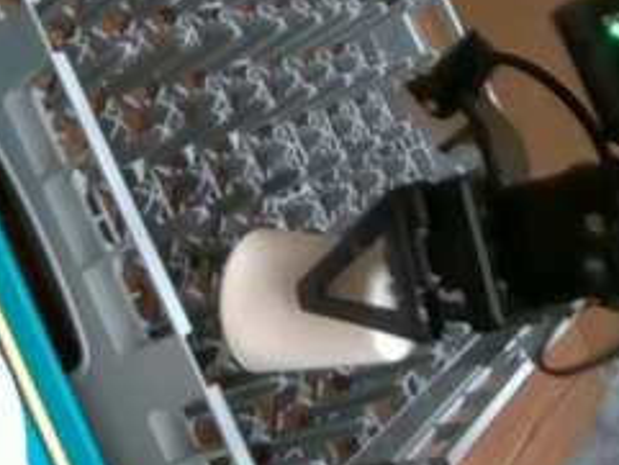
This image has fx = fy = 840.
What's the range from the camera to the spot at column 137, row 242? roughly 425 mm
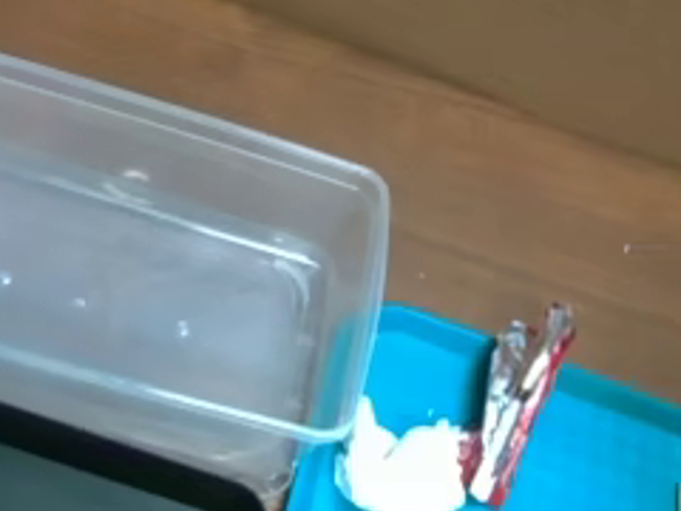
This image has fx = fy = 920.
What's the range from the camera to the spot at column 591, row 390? roughly 656 mm
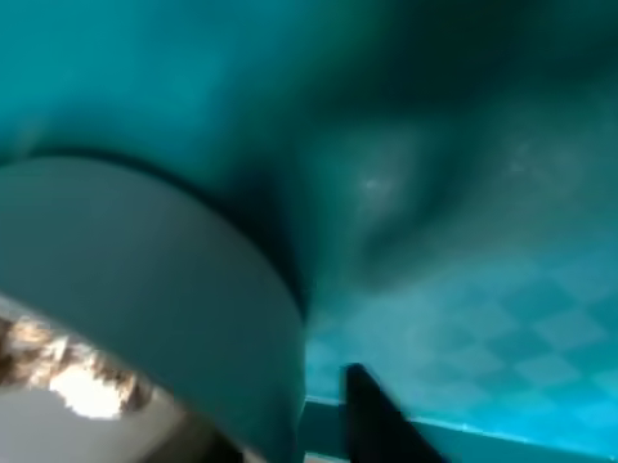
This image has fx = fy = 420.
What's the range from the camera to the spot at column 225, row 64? roughly 74 mm
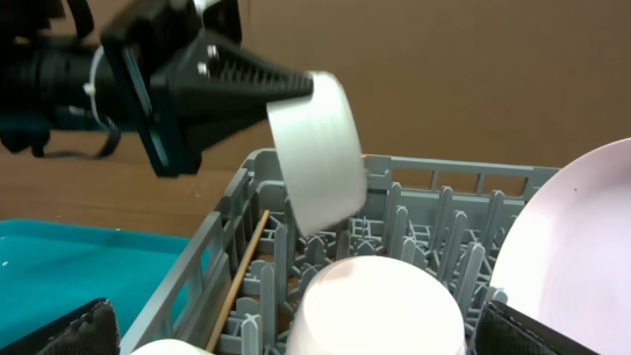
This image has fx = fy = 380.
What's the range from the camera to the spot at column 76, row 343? roughly 75 mm
